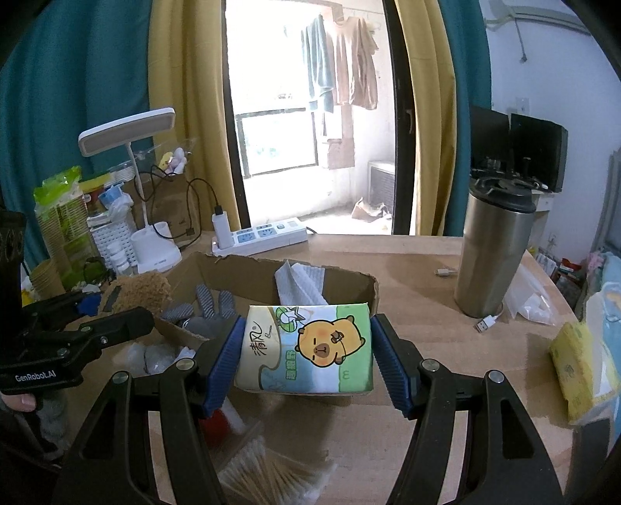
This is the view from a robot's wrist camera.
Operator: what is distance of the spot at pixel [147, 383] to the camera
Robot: 0.064 m
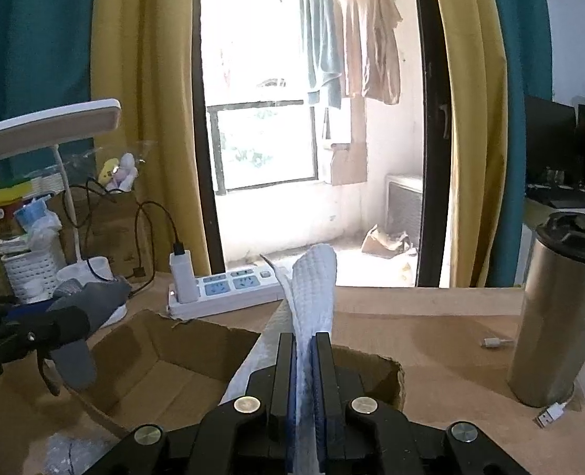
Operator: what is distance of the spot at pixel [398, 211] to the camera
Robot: 2.426 m
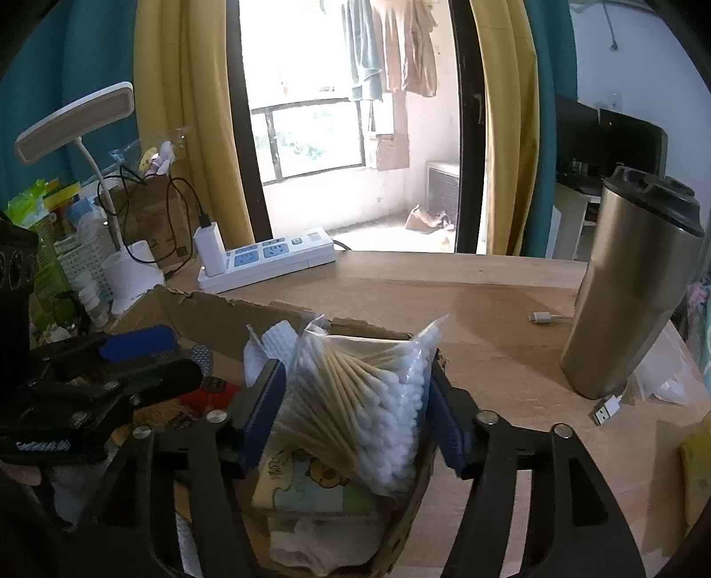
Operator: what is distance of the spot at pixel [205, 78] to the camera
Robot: 0.335 m
